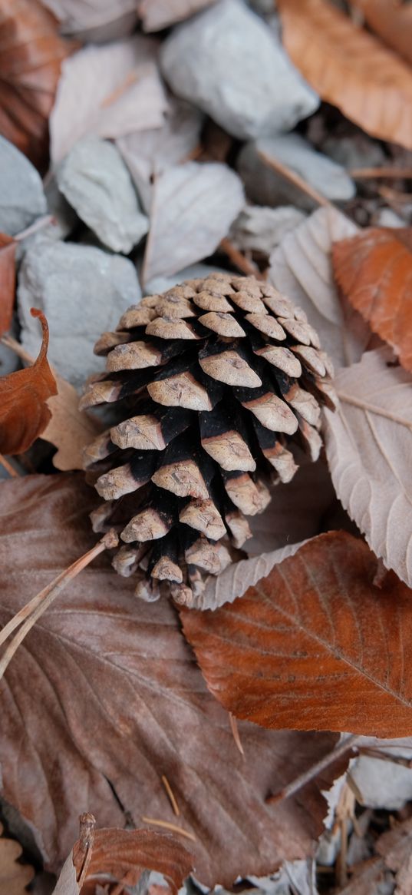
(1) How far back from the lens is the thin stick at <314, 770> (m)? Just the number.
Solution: 0.190
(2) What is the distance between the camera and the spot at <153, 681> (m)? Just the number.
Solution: 0.190
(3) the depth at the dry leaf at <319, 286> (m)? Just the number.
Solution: 0.220
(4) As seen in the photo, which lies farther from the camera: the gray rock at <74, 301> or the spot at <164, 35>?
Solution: spot at <164, 35>
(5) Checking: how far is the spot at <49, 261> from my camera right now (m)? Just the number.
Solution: 0.212
